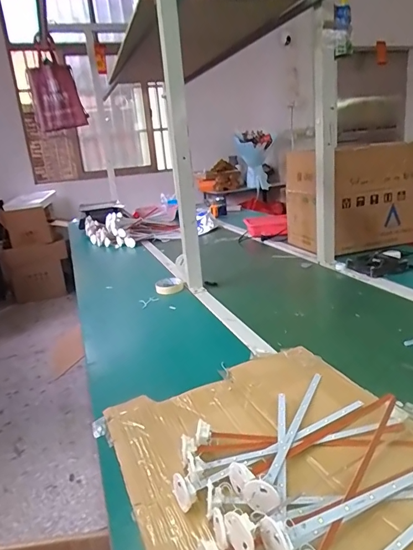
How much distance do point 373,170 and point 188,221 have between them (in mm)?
687

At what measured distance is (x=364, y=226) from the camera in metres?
1.395

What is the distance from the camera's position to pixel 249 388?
64.6 cm

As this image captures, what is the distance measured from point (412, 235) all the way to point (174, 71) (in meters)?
1.004

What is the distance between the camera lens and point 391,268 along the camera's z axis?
1161mm

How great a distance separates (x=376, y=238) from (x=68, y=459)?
1.480 m

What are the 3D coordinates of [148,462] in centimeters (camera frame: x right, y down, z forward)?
(-7.3, 23.8, 51.5)

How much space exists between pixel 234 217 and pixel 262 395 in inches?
83.38

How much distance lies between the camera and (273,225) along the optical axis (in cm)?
178.7

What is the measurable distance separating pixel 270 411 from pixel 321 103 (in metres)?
0.994

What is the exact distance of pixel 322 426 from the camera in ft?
1.779

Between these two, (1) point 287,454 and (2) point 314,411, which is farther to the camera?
(2) point 314,411

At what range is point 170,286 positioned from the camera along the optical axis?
1188 mm

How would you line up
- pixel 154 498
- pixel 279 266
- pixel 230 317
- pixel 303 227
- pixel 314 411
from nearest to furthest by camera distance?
pixel 154 498, pixel 314 411, pixel 230 317, pixel 279 266, pixel 303 227

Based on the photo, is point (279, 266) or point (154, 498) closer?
point (154, 498)

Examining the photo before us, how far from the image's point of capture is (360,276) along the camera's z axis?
3.839ft

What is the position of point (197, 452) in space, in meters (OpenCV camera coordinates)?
(-0.011, 0.223, 0.508)

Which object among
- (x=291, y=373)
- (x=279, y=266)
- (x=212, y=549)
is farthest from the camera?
(x=279, y=266)

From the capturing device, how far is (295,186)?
1503 mm

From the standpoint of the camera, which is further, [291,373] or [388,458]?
[291,373]

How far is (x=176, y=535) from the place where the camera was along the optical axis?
1.374 feet

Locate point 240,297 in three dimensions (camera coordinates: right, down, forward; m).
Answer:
(0.098, 0.066, 1.169)

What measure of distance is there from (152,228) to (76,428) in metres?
1.025
